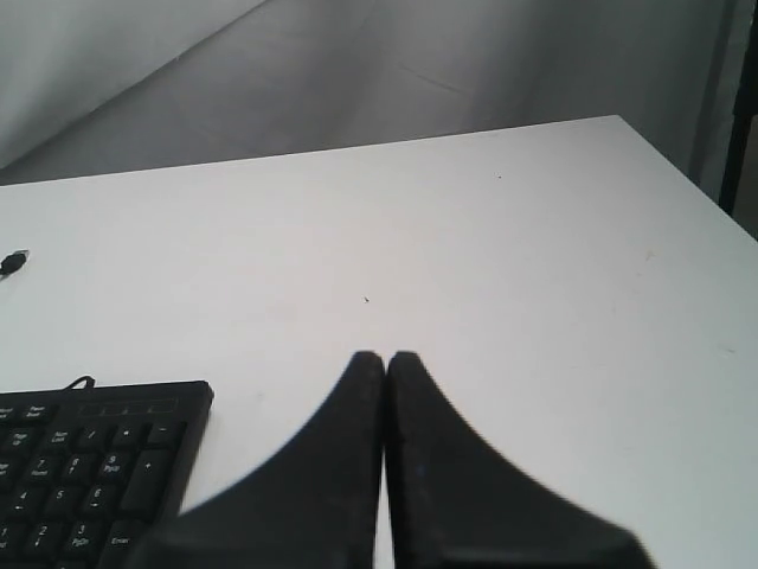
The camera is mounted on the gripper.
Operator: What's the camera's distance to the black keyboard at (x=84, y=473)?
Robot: Close to 28.5 centimetres.
